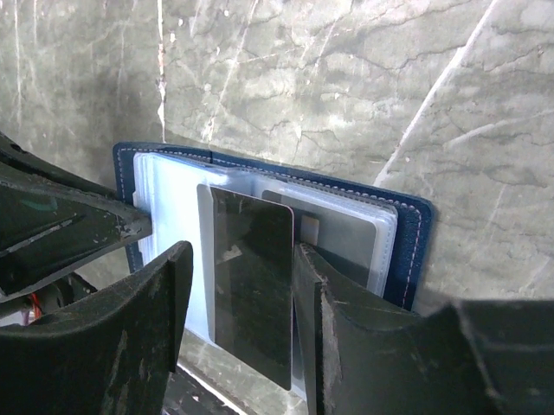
I'd like to know which is nearer the camera: pixel (x=247, y=291) or pixel (x=148, y=54).
[A] pixel (x=247, y=291)
[B] pixel (x=148, y=54)
Answer:
[A] pixel (x=247, y=291)
Any idea how far pixel (x=41, y=78) is from pixel (x=87, y=73)?
[A] 25 cm
[B] 7 cm
[C] 16 cm
[D] 10 cm
Answer:
[B] 7 cm
Please determine whether pixel (x=405, y=28) is closer to the camera than pixel (x=41, y=78).
[A] No
[B] Yes
Answer:
[B] Yes
What's the 3D distance pixel (x=148, y=54) to pixel (x=257, y=306)?
[A] 7 cm
[B] 14 cm
Answer:
[B] 14 cm
Could you check which is nearer to the camera, pixel (x=257, y=306) or pixel (x=87, y=73)?
[A] pixel (x=87, y=73)
[B] pixel (x=257, y=306)
Answer:
[B] pixel (x=257, y=306)
I'd like the distance from the camera to pixel (x=93, y=233).
[A] 35 cm
[B] 19 cm
Answer:
[B] 19 cm
I want to know how far pixel (x=93, y=233) is from pixel (x=405, y=28).
[A] 11 cm
[B] 17 cm
Answer:
[B] 17 cm
